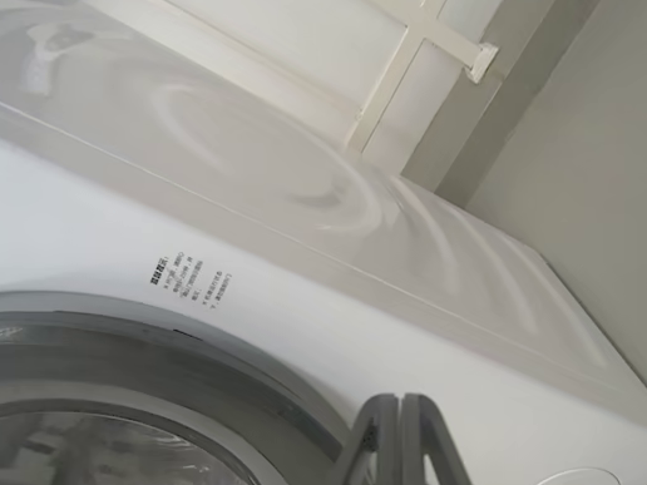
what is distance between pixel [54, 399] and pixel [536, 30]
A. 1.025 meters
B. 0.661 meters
A
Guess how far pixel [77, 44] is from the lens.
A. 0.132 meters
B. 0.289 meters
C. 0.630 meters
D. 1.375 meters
C
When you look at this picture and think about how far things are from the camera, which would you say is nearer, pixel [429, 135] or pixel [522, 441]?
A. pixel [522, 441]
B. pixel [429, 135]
A
